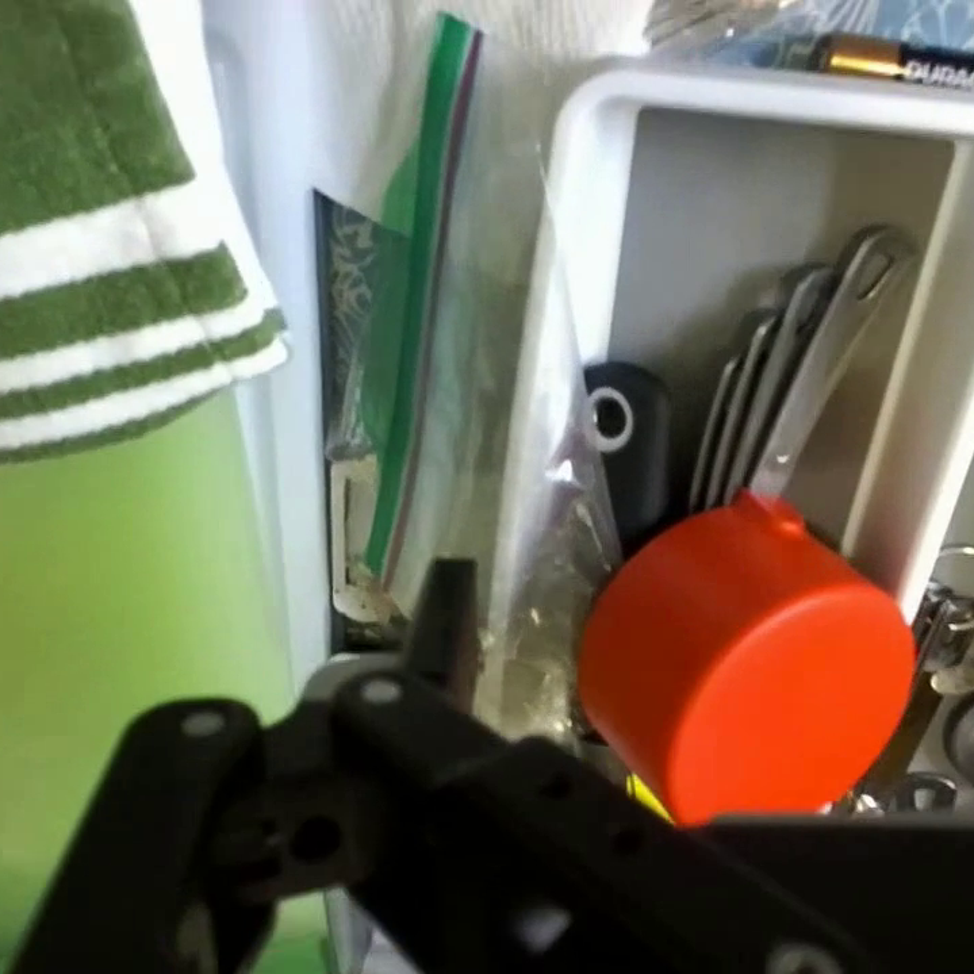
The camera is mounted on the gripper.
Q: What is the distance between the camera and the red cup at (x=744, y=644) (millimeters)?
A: 249 mm.
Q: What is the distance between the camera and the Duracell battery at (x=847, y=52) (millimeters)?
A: 239 mm.
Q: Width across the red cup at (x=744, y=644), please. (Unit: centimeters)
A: 9.6 cm.
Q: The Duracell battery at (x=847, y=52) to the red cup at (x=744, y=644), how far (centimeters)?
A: 14.6 cm.
